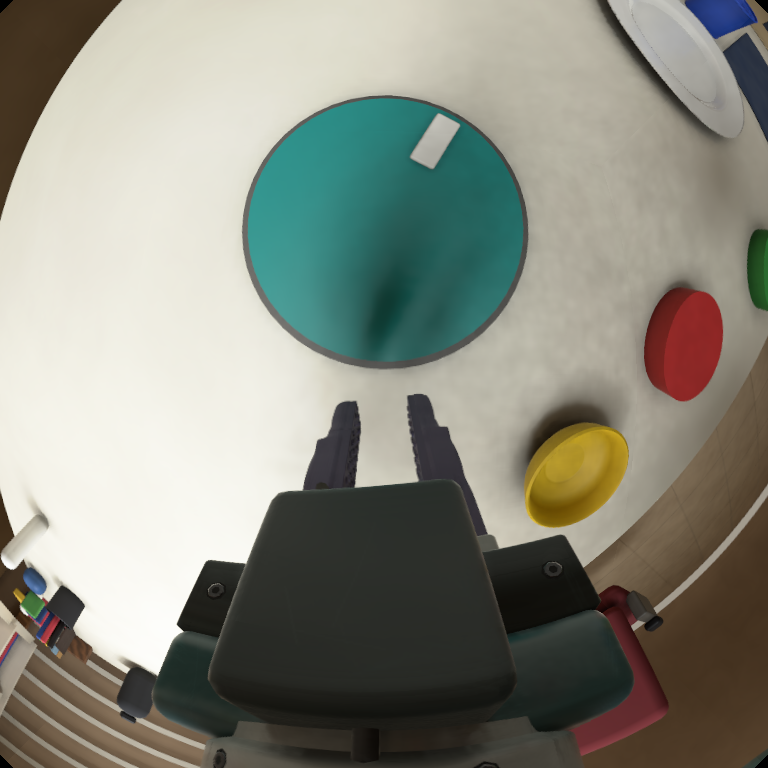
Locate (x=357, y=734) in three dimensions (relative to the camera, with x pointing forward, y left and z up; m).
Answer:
(0.020, 0.003, -0.038)

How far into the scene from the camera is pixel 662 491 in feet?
0.898

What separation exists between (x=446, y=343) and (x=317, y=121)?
16.3cm

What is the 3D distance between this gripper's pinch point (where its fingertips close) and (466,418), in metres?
0.088

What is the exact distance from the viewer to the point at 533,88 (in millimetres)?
142

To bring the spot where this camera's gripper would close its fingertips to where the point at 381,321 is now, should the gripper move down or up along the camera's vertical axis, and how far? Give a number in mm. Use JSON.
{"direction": "up", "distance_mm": 52}

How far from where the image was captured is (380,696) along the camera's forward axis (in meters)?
0.019

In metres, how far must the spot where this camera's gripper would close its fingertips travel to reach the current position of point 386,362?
0.050

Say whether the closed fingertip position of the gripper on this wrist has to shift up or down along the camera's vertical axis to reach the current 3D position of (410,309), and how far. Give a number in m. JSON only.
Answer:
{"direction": "up", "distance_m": 0.059}

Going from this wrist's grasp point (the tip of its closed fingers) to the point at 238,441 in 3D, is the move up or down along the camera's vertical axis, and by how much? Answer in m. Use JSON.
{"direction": "down", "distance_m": 0.031}

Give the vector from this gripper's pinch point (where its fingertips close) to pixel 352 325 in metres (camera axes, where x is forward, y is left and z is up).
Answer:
(0.025, 0.019, 0.050)

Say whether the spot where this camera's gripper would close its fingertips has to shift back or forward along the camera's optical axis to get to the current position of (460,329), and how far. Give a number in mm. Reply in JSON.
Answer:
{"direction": "forward", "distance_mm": 26}

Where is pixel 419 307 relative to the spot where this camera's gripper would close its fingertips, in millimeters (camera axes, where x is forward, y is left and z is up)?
(21, -22, 61)

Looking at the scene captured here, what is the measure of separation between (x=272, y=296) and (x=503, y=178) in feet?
0.528

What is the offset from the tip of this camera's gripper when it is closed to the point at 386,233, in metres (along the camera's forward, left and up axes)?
(0.005, -0.002, 0.102)

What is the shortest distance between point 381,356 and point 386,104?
0.531 ft

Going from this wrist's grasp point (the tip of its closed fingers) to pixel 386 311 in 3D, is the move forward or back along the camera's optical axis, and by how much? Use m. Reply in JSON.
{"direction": "forward", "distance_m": 0.022}

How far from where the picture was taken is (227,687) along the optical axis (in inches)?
0.74

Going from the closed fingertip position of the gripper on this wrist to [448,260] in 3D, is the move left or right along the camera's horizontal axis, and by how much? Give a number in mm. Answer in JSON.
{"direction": "right", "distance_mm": 39}

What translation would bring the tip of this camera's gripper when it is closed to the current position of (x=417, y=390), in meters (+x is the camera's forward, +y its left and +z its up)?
(0.054, -0.023, 0.010)
